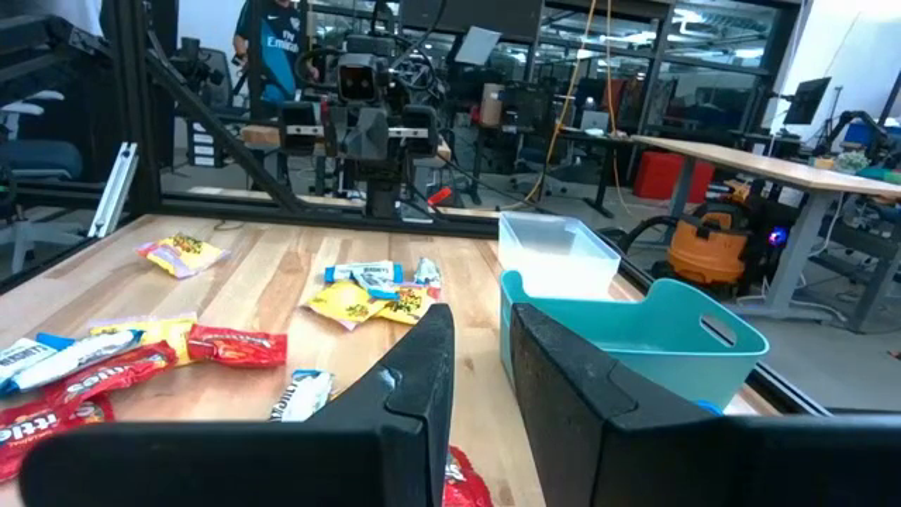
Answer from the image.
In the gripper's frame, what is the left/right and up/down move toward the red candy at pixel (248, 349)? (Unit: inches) Move 7.0 inches to the left and 6.0 inches down.
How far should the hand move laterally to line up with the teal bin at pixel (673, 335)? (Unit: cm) 21.6 centimeters to the right, roughly.
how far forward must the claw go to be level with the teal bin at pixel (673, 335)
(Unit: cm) About 30.7 centimeters along the axis.
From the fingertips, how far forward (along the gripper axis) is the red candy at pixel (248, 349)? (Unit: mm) 230 millimeters forward.
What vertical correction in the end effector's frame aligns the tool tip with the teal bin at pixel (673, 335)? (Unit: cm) The gripper's vertical error to the teal bin at pixel (673, 335), expressed in its own frame, is 18.5 centimeters down.
